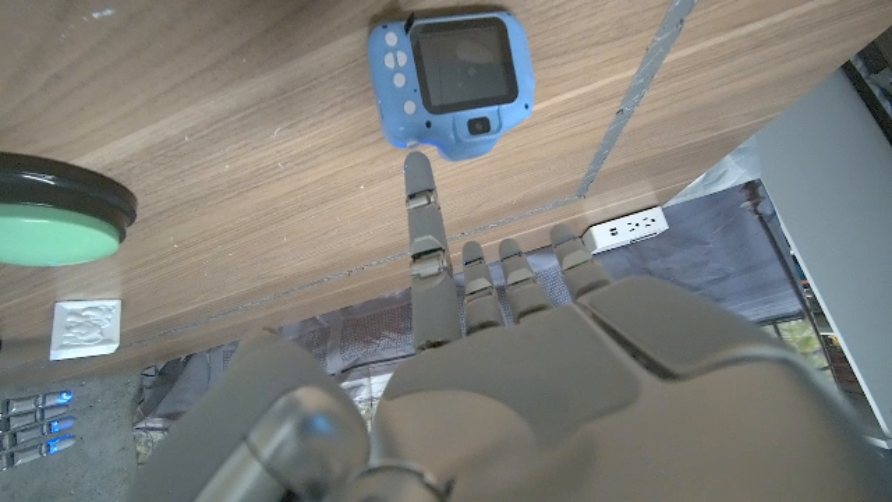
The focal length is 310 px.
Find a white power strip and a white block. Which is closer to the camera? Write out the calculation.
White power strip: at (625, 226), depth ≈ 61.0 cm
White block: at (84, 328), depth ≈ 36.3 cm
Comparison: 36.3 < 61.0
Closer: white block
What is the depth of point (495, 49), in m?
0.152
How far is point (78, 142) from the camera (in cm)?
17.3
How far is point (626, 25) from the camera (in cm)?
19.0
